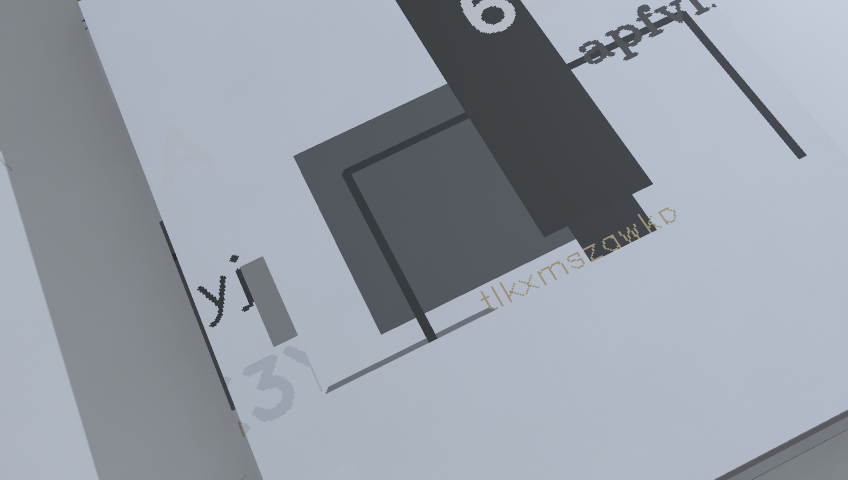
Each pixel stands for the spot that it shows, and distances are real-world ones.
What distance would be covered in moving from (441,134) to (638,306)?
0.189ft

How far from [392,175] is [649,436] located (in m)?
0.076

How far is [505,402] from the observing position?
0.617 ft

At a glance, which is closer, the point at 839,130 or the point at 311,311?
the point at 311,311

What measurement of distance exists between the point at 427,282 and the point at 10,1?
0.531 feet

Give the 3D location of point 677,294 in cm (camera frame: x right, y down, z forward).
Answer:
(4.9, 1.0, 19.3)

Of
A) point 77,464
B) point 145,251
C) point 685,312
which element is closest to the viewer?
point 685,312

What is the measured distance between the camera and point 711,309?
0.627ft

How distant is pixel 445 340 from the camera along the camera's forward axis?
19.6cm

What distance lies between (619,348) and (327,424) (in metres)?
0.057

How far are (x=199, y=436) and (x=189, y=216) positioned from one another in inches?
1.85

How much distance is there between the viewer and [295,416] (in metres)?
0.193

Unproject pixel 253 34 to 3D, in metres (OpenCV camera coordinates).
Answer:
(-0.041, -0.049, 0.241)

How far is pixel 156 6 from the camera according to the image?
0.822ft

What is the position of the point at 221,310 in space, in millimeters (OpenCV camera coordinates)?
(-41, 14, 206)

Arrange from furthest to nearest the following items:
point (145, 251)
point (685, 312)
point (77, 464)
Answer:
1. point (145, 251)
2. point (77, 464)
3. point (685, 312)

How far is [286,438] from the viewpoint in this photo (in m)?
0.191

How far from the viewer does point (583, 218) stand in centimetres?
20.4

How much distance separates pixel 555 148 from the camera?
0.700 ft

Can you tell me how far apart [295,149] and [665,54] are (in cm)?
8.4

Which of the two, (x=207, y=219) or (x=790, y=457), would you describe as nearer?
(x=790, y=457)

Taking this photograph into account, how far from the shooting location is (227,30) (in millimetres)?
243
